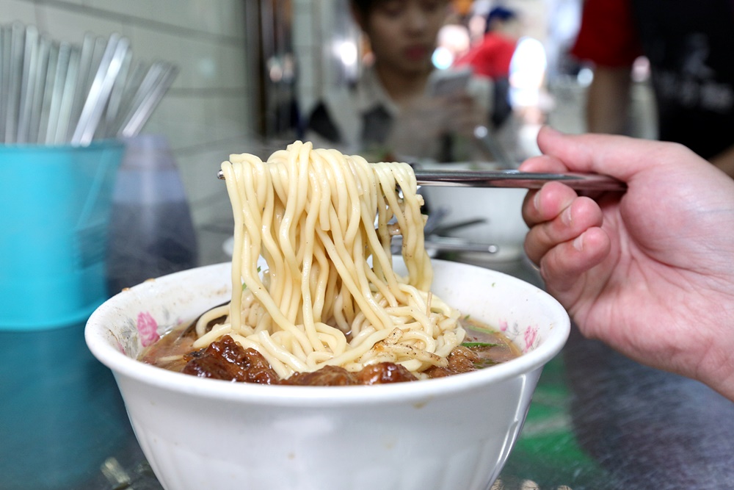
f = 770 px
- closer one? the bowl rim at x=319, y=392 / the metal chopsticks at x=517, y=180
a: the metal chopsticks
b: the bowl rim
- b: the bowl rim
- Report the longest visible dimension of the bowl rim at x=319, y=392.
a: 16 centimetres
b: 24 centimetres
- a: 16 centimetres
